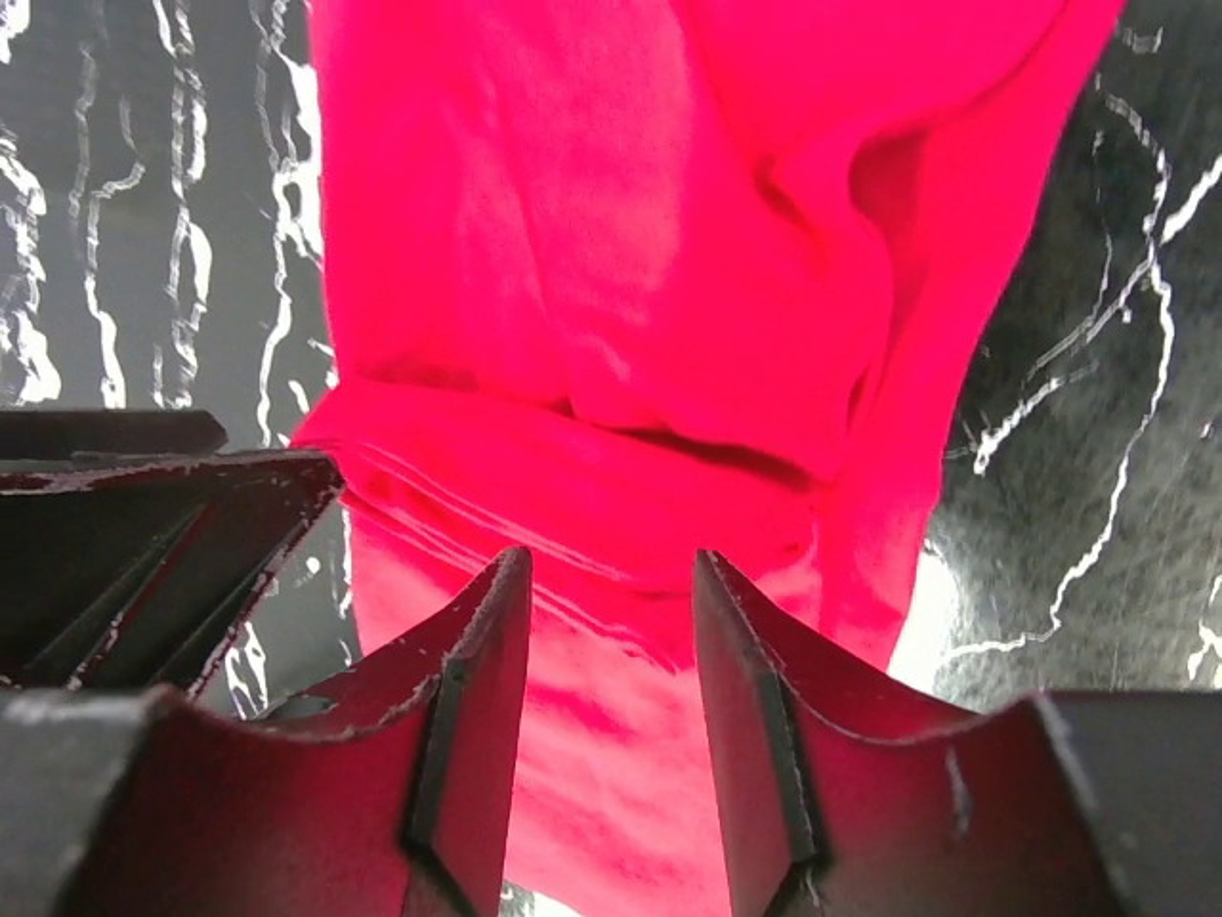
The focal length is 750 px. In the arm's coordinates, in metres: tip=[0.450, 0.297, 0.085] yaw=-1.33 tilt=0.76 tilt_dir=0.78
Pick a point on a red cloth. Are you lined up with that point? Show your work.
Red cloth: pixel (673, 258)
Going straight down, the gripper lands at: (676, 514)
Offset right in the image ~ -0.009 m
Offset up in the image ~ 0.060 m
Image right, in the arm's axes = (cos(yaw), sin(yaw)) = (cos(-1.33), sin(-1.33)) = (0.238, -0.971)
Image up, in the arm's axes = (-sin(yaw), cos(yaw)) = (0.971, 0.238)
Move = offset right * image right + offset up * image up = -0.009 * (0.238, -0.971) + 0.060 * (0.971, 0.238) = (0.056, 0.023) m
Goal = tip + move = (0.450, 0.297) + (0.056, 0.023) = (0.506, 0.320) m
Distance to move = sqrt(0.056**2 + 0.023**2) = 0.061 m
Lined up (within 0.02 m)? 0.061 >= 0.02, so no
